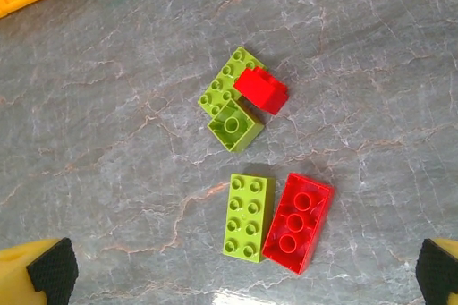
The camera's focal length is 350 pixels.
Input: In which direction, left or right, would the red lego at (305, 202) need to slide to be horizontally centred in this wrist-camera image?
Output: left
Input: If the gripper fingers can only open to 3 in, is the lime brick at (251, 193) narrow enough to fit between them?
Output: yes
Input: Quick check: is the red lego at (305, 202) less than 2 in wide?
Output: yes
